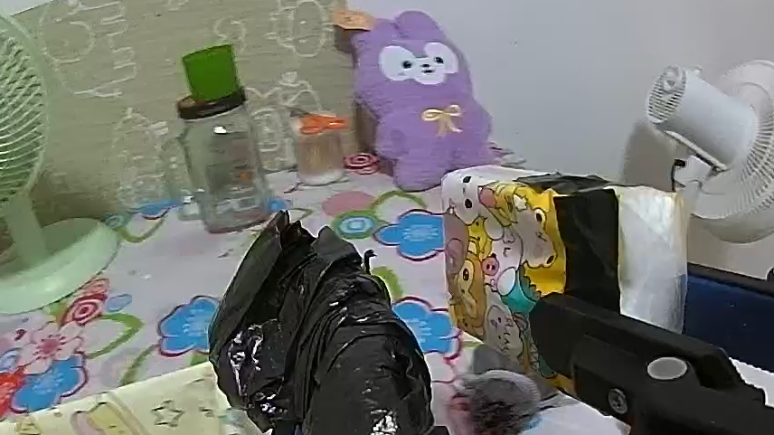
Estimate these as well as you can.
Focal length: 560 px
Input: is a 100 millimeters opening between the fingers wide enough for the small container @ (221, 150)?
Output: Yes.
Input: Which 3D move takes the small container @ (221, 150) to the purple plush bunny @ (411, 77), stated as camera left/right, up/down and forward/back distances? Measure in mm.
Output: Right: 193 millimeters, then up: 95 millimeters, then forward: 49 millimeters.
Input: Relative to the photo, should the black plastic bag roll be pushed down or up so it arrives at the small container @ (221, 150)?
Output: Up.
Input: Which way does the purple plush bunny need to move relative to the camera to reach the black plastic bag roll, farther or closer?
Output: Closer.
